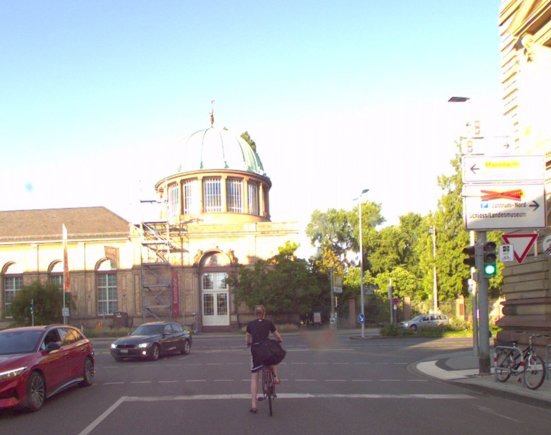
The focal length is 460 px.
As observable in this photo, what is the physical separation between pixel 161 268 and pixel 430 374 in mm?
35020

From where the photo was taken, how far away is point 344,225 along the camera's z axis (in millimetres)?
82706

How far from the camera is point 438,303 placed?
47.5m

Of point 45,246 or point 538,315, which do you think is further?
point 45,246

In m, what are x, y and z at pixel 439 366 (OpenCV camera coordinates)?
(4.78, 4.40, 13.84)

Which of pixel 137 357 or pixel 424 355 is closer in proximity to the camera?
pixel 137 357

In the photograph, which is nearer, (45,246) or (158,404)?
(158,404)

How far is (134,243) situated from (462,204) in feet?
121

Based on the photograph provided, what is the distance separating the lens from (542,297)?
14623mm

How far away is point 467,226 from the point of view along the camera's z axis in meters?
12.1

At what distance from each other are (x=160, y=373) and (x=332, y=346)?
11.8m

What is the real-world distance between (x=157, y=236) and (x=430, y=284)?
28.1 metres

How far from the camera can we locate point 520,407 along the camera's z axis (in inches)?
311

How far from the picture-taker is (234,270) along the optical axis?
145ft

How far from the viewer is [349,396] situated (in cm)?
851

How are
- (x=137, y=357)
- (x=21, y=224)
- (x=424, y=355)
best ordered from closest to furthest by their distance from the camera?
(x=137, y=357)
(x=424, y=355)
(x=21, y=224)

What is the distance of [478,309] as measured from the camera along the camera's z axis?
158 feet

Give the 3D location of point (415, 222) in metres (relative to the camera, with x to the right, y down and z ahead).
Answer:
(21.84, 1.34, 79.01)

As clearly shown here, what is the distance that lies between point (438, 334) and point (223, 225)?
23792 mm

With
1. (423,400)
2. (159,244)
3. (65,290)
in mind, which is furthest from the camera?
(159,244)

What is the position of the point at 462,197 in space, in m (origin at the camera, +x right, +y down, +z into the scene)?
(4.43, -0.36, 12.24)

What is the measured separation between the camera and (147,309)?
42.7 meters

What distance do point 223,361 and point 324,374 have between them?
15.6 ft
